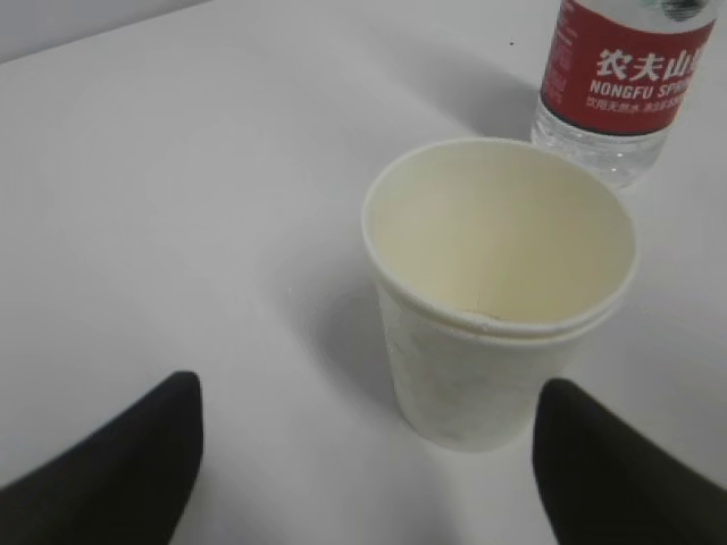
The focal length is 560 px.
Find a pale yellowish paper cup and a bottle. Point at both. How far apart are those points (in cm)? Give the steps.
Pale yellowish paper cup: at (501, 246), depth ~ 19.1 cm
Bottle: at (625, 56), depth ~ 22.9 cm
Offset in the image plane ~ 9.8 cm
Depth offset = 22.9 - 19.1 = 3.8 cm
Straight-line distance = sqrt(offset in the image plane**2 + depth offset**2) = sqrt(9.8**2 + 3.8**2) = 10.5 cm
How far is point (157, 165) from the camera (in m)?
0.303
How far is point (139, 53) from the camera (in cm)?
39.3
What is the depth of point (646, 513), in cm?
7.9
